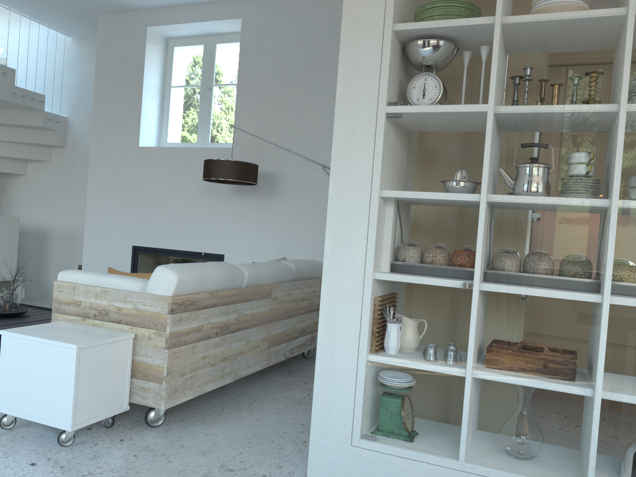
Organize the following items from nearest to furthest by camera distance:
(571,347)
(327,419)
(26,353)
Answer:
1. (571,347)
2. (327,419)
3. (26,353)

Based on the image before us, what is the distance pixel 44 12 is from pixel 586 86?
5.89 m

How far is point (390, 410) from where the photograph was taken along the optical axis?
2.26 meters

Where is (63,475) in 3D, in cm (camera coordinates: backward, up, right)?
(-228, -95, -105)

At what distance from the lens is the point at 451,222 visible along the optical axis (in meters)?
2.17

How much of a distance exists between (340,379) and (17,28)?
7.07m

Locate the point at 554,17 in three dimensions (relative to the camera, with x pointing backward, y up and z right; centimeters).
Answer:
(-203, 84, 87)

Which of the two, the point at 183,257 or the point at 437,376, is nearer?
the point at 437,376

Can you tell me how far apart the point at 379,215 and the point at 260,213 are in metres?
2.96

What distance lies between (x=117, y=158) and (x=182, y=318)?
3.50 m

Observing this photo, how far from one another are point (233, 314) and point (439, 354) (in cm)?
151

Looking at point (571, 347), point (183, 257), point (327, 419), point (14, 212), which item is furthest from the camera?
point (14, 212)

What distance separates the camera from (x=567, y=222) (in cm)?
201

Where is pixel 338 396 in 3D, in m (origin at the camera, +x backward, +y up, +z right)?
(-2.33, -0.64, 0.09)

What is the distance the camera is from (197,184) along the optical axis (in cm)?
540

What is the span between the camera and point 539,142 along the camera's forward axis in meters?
2.05

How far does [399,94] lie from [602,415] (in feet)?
4.70

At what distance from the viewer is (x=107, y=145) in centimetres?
584

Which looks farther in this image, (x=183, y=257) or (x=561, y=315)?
(x=183, y=257)

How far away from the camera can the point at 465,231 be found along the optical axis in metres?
2.15

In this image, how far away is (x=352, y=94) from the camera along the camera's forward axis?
2.32m

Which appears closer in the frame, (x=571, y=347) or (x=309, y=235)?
(x=571, y=347)

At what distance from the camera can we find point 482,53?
2130 mm
